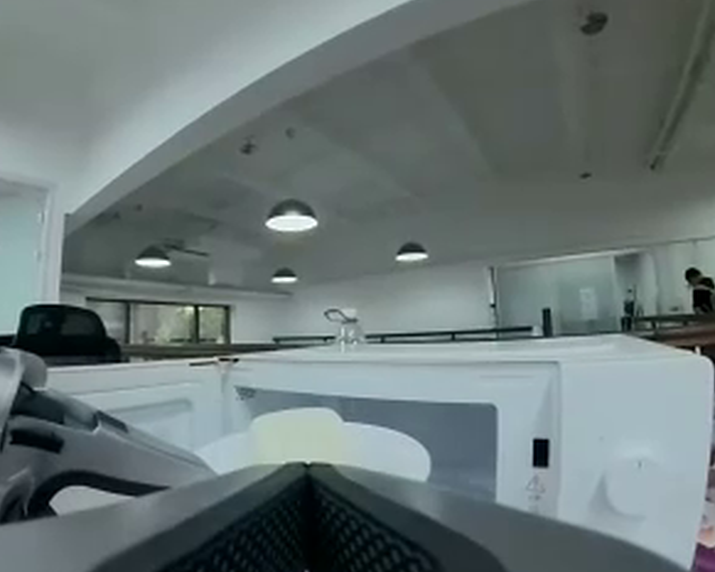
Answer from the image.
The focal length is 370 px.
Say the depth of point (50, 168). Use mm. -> I'd say 2463 mm.
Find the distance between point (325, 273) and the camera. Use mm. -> Maybe 5317 mm.
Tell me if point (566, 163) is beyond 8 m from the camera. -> No
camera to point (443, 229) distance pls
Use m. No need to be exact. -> The depth is 5.11 m.
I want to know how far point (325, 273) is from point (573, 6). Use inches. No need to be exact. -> Around 166 in, point to point.
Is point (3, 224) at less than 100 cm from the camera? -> No
